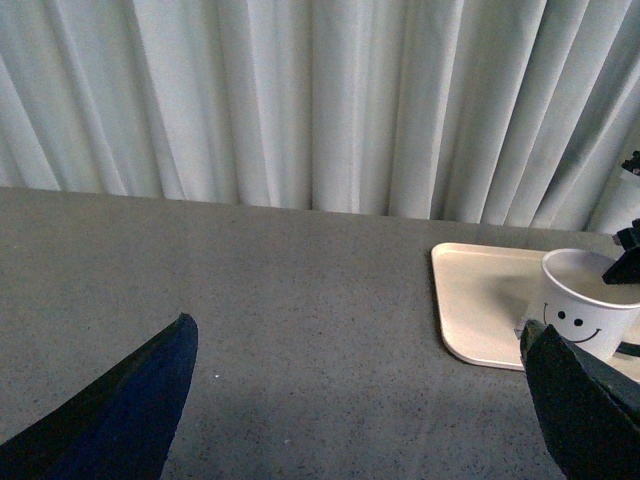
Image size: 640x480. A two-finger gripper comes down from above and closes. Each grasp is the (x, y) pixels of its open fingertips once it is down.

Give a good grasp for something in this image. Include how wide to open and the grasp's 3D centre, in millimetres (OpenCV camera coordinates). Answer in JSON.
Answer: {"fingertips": [[423, 345], [463, 331]], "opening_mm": 55, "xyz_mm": [135, 100, 432]}

